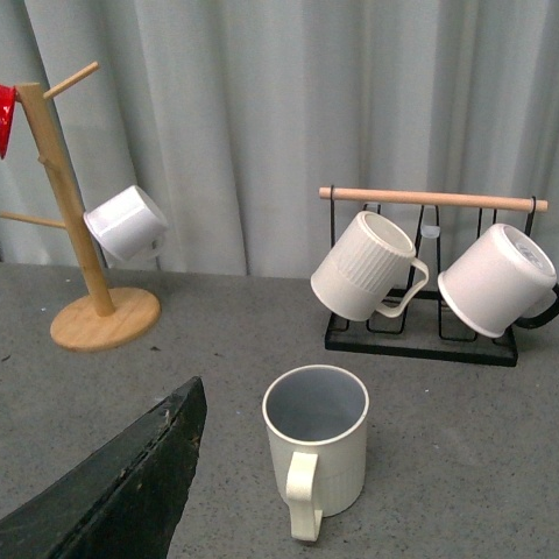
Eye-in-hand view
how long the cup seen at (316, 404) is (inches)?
4.8
